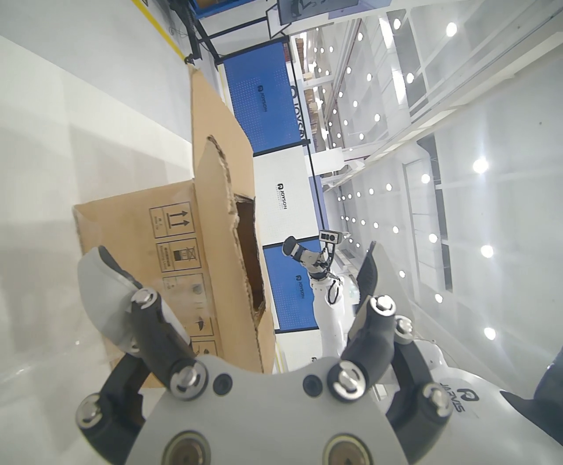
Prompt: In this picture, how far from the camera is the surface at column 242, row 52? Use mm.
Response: 2929

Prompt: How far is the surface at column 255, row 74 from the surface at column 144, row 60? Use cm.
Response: 200.6

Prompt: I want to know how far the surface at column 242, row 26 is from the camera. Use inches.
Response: 94.9

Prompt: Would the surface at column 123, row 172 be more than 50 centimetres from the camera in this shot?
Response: no

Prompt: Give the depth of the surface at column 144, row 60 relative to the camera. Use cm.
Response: 138.8

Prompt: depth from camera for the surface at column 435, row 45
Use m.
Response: 3.471

